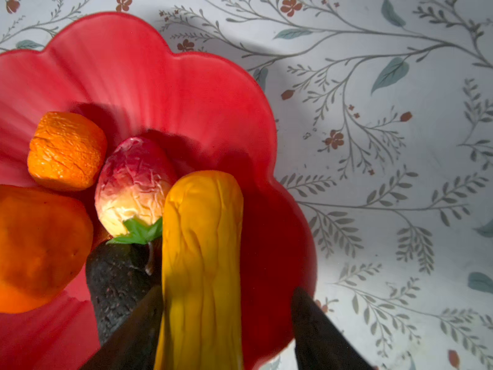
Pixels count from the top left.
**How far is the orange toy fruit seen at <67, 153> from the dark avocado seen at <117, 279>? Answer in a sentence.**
The distance is about 8.0 cm.

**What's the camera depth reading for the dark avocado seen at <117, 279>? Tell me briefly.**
About 12.0 cm.

